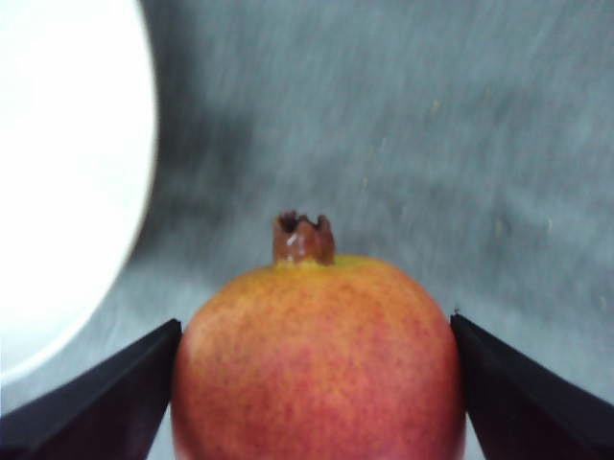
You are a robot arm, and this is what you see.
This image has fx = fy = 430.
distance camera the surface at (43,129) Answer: Maybe 14.9 cm.
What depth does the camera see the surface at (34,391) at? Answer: Looks like 17.4 cm.
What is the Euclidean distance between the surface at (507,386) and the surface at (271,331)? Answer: That's roughly 5.1 cm.
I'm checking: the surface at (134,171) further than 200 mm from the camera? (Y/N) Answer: N
